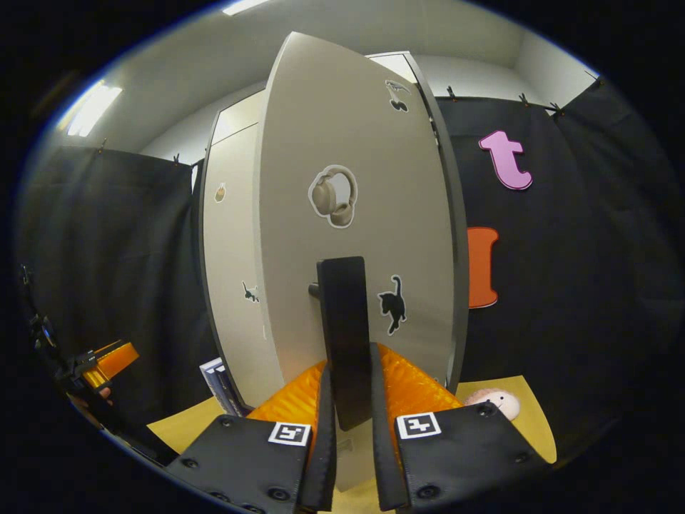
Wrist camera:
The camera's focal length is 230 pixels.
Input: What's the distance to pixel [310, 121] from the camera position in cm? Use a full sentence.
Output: The z-distance from the camera to pixel [310, 121] is 14.2 centimeters.
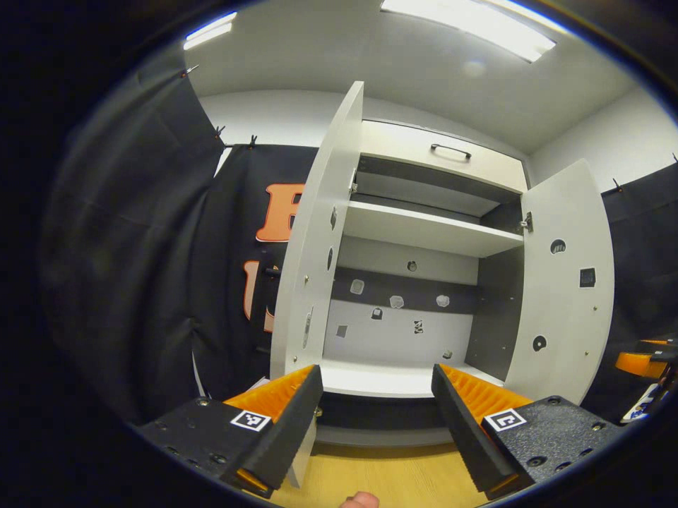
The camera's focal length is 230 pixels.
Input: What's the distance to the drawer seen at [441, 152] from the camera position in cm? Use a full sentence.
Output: The z-distance from the camera to the drawer seen at [441, 152] is 49.9 centimeters.
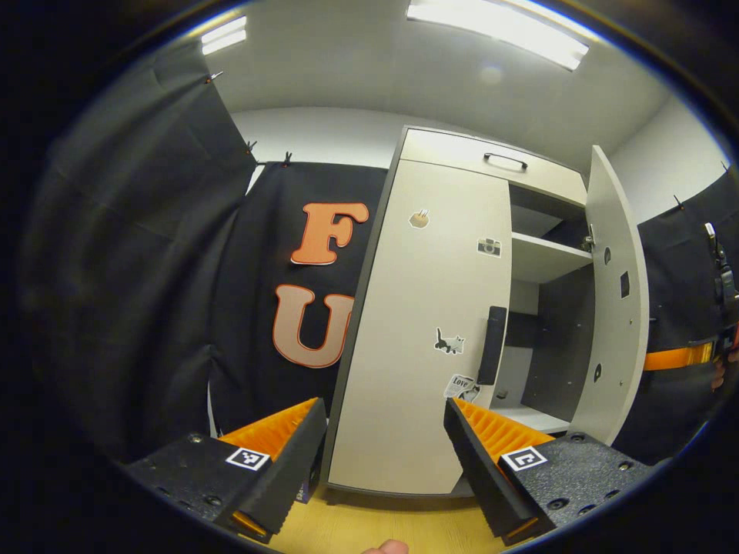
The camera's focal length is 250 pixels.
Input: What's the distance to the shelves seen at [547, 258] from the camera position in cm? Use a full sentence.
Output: The z-distance from the camera to the shelves seen at [547, 258] is 46.0 centimeters.
